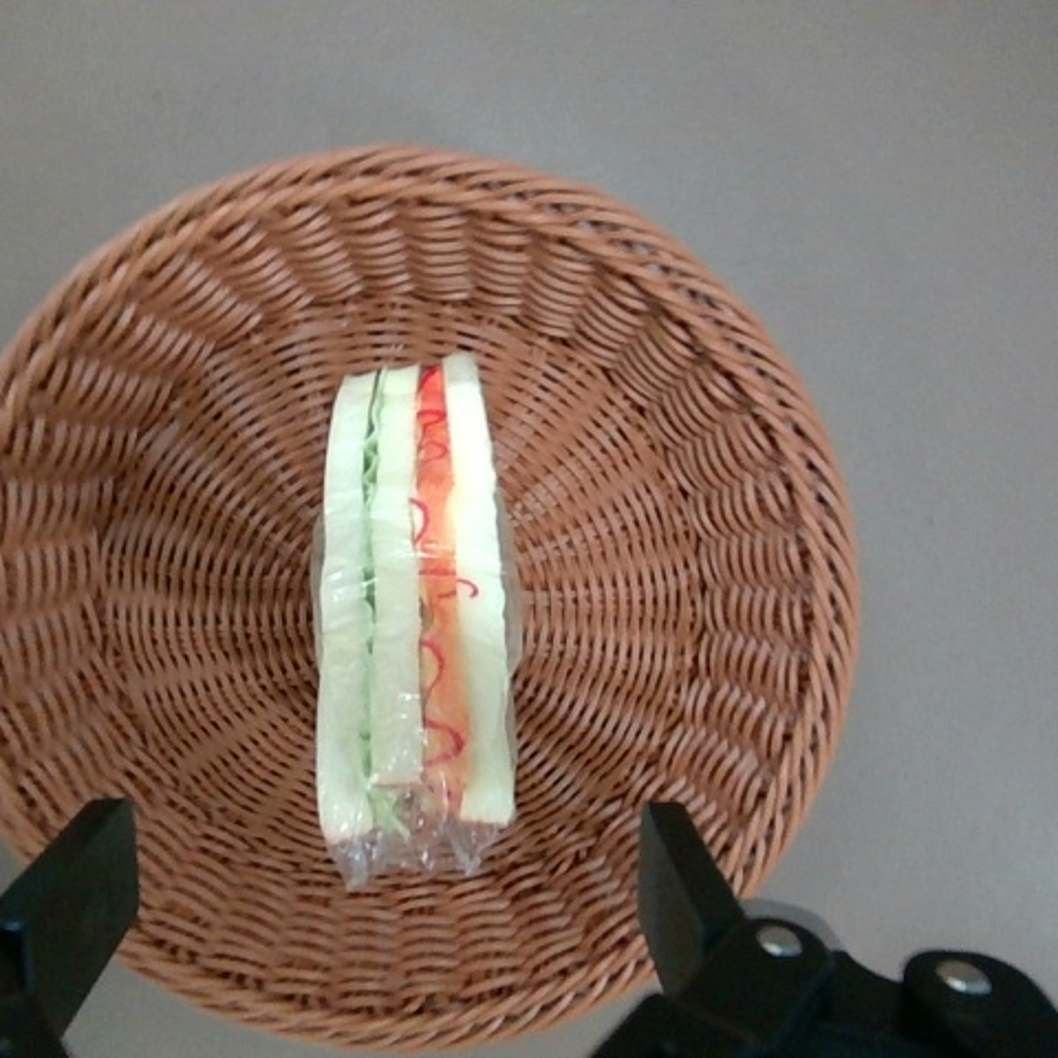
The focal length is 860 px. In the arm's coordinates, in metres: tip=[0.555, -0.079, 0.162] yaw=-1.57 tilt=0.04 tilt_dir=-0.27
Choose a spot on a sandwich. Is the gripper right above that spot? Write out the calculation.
Sandwich: pixel (415, 622)
Where the gripper would land: (404, 738)
Error right in the image ≈ 0.003 m
Error up in the image ≈ 0.026 m
Image right, in the arm's axes = (cos(yaw), sin(yaw)) = (cos(-1.57), sin(-1.57)) = (0.001, -1.000)
Image up, in the arm's axes = (-sin(yaw), cos(yaw)) = (1.000, 0.001)
Move = error right · image right + error up · image up = 0.003 · (0.001, -1.000) + 0.026 · (1.000, 0.001) = (0.026, -0.003) m
Goal = tip + move = (0.555, -0.079) + (0.026, -0.003) = (0.581, -0.082) m
Distance to move = √(0.026² + (-0.003)²) = 0.026 m
Lined up (within 0.02 m)? 0.026 ≥ 0.02, so no
